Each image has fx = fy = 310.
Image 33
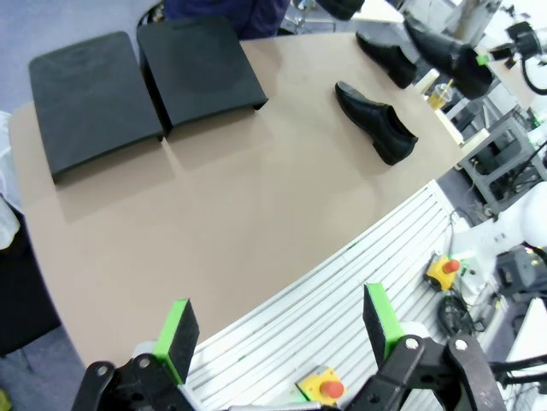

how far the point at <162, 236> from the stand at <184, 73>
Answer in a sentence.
It comes to 31.3 cm.
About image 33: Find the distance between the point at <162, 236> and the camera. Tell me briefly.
Close to 49.9 cm.
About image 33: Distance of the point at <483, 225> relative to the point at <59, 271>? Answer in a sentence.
It comes to 105.8 cm.
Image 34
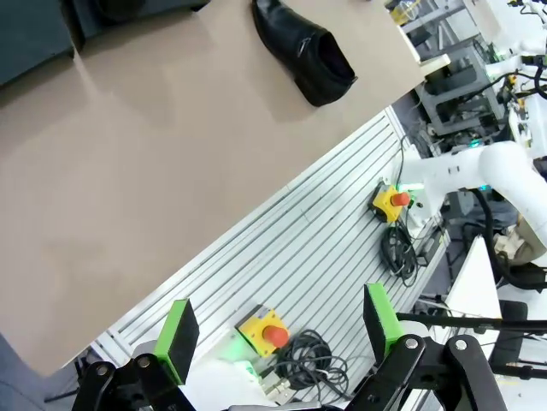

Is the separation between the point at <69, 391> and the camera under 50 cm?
no
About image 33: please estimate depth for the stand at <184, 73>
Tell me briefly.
Estimated at 54.4 cm.
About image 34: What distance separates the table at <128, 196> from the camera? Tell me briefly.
Maybe 39.3 cm.
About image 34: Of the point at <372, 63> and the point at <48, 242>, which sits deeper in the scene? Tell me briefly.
Farther: the point at <372, 63>
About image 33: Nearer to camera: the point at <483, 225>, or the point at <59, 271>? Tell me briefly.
Closer: the point at <59, 271>
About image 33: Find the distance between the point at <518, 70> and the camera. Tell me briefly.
Estimated at 200.0 cm.
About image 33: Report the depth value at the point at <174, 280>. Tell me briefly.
Close to 47.7 cm.
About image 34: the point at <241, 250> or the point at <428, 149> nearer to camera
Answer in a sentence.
The point at <241, 250> is in front.
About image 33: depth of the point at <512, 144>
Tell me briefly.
Approximately 214.6 cm.
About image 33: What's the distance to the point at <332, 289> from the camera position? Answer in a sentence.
It's roughly 71.9 cm from the lens.
